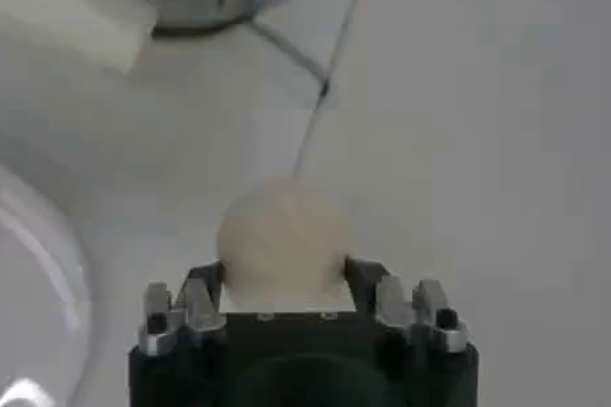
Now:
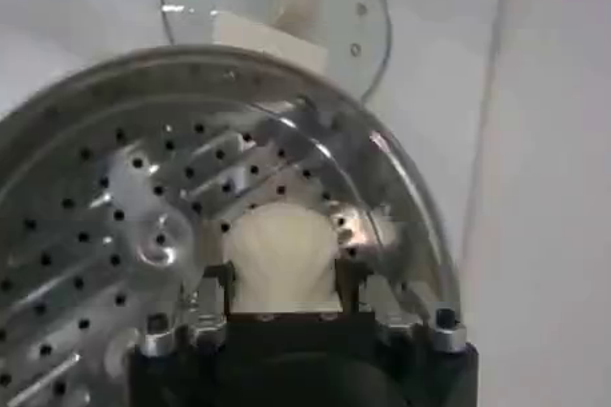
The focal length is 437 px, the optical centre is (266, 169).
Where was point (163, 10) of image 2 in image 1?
out of view
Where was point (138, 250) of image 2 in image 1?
out of view
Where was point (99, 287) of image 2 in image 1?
out of view
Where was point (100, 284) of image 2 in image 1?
out of view
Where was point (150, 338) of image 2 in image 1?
on the gripper
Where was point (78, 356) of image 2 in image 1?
out of view
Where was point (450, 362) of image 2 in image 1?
on the gripper
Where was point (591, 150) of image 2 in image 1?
out of view
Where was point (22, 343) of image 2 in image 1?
out of view
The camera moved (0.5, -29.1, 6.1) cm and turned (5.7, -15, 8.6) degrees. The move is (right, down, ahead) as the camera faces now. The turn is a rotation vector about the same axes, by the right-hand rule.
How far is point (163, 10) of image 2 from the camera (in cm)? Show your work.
In image 1: out of view, so can't triangulate
Estimated depth ≈ 47.2 cm
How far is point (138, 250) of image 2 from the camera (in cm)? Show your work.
In image 1: out of view, so can't triangulate
Estimated depth ≈ 27.9 cm
